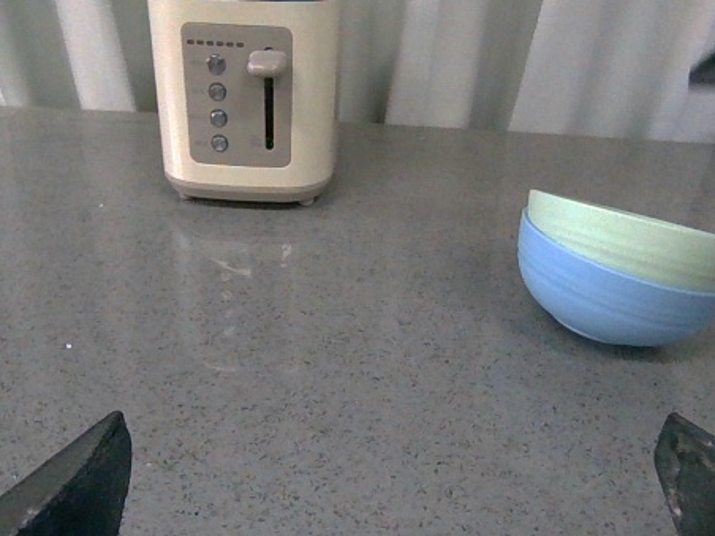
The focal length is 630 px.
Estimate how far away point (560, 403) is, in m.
0.355
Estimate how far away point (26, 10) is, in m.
0.755
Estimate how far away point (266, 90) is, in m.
0.494
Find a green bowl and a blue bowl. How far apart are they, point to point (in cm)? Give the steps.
Green bowl: at (665, 253), depth ≈ 32.8 cm
Blue bowl: at (608, 305), depth ≈ 34.5 cm
Offset in the image plane ≈ 3.6 cm
Depth offset = 34.5 - 32.8 = 1.7 cm
Straight-line distance = √(offset in the image plane² + depth offset²) = √(3.6² + 1.7²) = 4.0 cm
